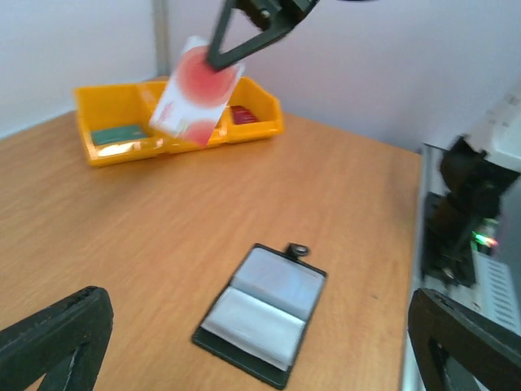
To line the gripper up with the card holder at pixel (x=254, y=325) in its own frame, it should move 0.7 cm to the left and 19.7 cm down.
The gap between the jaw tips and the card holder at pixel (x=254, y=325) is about 25.9 cm.
